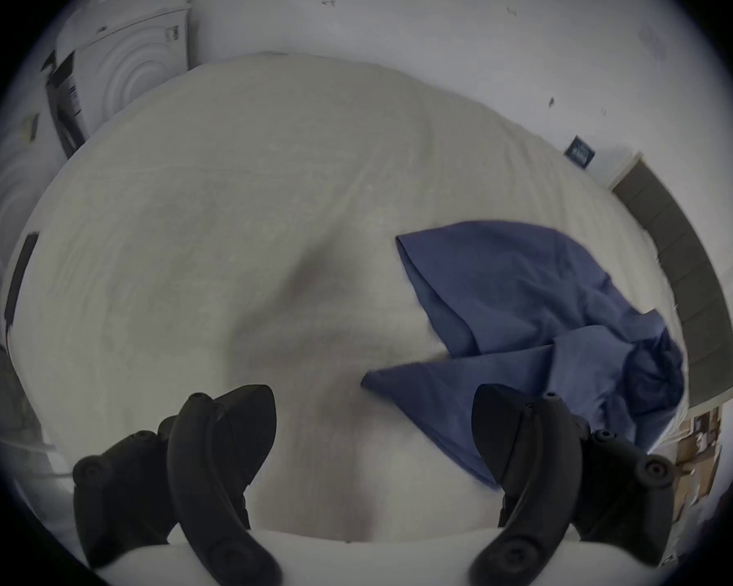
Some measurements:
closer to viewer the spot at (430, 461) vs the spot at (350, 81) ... spot at (430, 461)
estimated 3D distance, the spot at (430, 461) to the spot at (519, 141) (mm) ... 676
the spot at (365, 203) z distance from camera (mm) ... 190
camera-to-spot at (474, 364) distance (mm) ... 139
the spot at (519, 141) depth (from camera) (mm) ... 423
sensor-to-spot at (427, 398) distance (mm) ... 128
